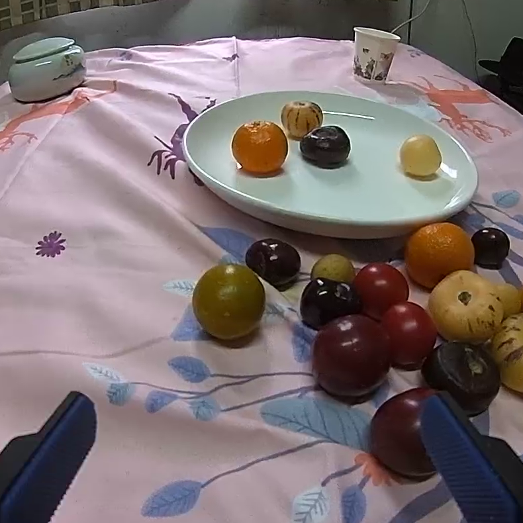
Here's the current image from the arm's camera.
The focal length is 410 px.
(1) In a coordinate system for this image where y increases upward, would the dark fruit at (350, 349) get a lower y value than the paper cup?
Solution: yes
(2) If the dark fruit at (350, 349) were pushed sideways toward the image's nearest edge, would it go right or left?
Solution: right
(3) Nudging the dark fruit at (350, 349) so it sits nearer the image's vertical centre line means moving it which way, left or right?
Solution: left
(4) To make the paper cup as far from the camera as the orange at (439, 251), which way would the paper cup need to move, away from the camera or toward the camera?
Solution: toward the camera
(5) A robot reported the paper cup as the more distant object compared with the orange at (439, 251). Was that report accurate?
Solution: yes
